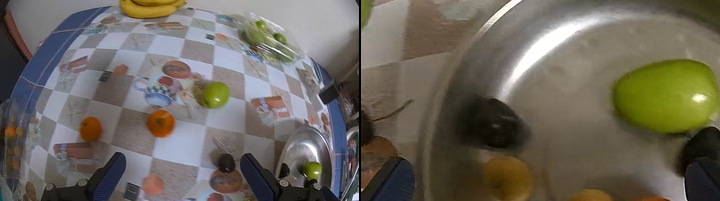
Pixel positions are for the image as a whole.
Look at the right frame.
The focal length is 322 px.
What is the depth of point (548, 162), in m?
0.173
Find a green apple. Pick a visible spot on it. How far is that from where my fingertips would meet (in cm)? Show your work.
Where the fingertips would meet: pixel (550, 156), depth ≈ 12.9 cm
Green apple: pixel (667, 96), depth ≈ 14.1 cm
Forward = object depth − fingertip depth = 14.1 − 12.9 = 1.2 cm
Right of the fingertips ≈ 5.4 cm
Down from the fingertips ≈ -2.4 cm
Total distance = √(forward² + right² + down²) = √(1.2² + 5.4² + (-2.4)²) = 6.0 cm
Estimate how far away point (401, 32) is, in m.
0.233
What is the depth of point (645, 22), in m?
0.190
